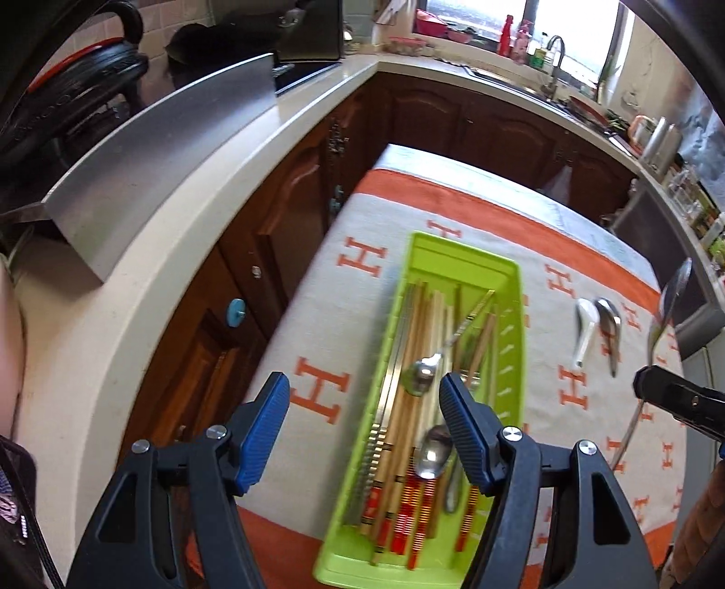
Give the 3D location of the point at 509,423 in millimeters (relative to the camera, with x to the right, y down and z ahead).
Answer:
(113, 89, 178)

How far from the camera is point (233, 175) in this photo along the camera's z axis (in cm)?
21.5

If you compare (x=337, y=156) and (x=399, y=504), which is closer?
(x=399, y=504)

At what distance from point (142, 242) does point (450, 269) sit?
11.43 inches

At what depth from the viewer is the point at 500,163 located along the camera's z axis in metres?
0.824

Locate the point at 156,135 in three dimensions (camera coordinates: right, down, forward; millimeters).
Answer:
(-174, -146, 155)

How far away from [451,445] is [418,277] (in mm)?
167

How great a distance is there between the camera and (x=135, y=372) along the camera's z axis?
0.145 metres

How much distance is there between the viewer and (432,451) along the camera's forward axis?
0.180m

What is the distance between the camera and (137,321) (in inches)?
5.61

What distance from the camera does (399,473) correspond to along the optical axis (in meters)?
0.181

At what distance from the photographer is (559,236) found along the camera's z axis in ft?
1.163

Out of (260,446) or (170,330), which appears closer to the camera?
(260,446)

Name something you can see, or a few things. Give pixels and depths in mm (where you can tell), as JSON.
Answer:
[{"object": "pale curved countertop", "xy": [136, 294], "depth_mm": 145}, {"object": "steel soup spoon", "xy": [610, 326]}, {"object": "white ceramic spoon", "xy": [585, 326], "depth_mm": 261}, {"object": "tray", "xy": [514, 317], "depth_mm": 227}]

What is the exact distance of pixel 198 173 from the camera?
21.9 centimetres

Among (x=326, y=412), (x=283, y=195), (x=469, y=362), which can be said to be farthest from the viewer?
(x=283, y=195)

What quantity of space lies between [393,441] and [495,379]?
4.21 inches

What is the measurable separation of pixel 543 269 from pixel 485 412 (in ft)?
1.029
